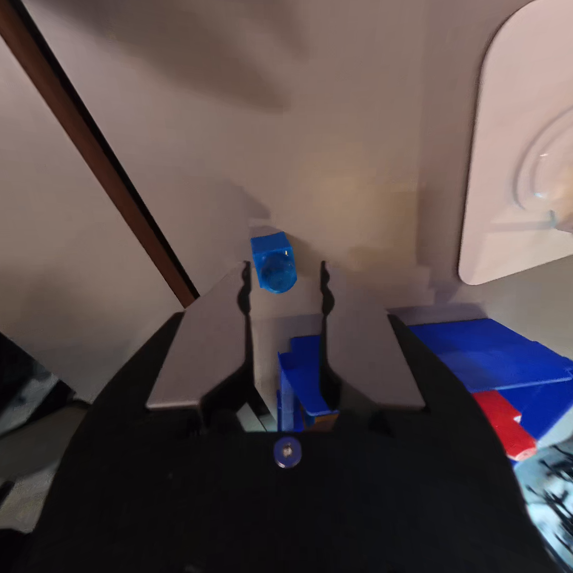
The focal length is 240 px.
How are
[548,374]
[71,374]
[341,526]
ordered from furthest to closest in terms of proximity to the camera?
[71,374] → [548,374] → [341,526]

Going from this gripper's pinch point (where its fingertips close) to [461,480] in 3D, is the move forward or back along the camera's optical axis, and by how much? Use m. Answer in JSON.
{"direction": "back", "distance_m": 0.104}

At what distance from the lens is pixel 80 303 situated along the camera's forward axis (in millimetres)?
219

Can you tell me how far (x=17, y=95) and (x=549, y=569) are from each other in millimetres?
283

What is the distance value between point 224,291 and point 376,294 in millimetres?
205

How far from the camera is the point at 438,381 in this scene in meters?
0.068

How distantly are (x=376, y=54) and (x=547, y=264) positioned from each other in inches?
11.89

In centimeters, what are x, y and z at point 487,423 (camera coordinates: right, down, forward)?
(4.9, 3.3, 5.8)

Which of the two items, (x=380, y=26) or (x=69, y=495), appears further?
(x=380, y=26)

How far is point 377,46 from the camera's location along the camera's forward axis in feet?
0.525

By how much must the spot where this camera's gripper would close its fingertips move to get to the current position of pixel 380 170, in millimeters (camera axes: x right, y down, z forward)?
(79, -82, 48)

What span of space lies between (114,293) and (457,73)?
1.075ft

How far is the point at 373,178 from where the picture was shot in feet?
0.667

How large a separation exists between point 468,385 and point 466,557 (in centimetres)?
21.9

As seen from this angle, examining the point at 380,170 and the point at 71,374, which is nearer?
the point at 380,170

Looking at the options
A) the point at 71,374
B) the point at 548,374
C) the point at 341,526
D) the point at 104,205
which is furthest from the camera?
the point at 71,374

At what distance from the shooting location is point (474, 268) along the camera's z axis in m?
0.264

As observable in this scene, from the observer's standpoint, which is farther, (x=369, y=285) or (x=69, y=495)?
(x=369, y=285)

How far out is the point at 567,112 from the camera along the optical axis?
19.2cm

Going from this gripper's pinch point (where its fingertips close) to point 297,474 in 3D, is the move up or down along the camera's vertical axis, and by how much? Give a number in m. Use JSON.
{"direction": "down", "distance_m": 0.051}

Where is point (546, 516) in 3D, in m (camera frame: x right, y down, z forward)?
(3.575, 3.168, 3.308)

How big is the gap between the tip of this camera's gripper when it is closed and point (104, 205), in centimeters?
14.9

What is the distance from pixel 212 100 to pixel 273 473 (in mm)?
203

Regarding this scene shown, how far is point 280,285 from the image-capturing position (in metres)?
0.175

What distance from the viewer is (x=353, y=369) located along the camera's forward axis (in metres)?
0.071

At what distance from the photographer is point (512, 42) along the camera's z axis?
0.167 meters

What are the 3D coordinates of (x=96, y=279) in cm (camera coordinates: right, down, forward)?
(-16.6, -0.6, 21.1)
